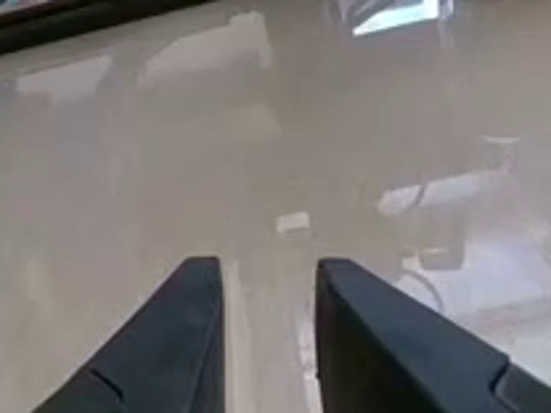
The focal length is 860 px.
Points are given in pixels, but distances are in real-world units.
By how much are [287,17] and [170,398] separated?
606 millimetres

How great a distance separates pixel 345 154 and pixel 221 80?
0.15 metres

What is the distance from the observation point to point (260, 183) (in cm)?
45.1

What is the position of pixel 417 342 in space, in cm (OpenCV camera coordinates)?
(1.3, 1.2, 8.2)

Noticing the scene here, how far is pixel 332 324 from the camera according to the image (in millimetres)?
98

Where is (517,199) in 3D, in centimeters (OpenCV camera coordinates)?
(10.5, -0.4, 38.9)

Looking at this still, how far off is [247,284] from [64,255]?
10.9cm

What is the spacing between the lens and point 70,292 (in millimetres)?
405

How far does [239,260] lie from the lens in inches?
15.65

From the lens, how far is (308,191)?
43.3 centimetres

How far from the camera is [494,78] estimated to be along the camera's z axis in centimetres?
49.0

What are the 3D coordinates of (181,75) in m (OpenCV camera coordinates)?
(-0.068, -0.093, 0.601)

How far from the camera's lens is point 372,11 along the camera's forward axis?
2.041 ft

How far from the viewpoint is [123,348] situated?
0.257ft

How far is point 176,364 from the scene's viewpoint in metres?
0.07

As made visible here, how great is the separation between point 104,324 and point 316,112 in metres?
0.19

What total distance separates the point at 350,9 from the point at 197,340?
0.58 metres
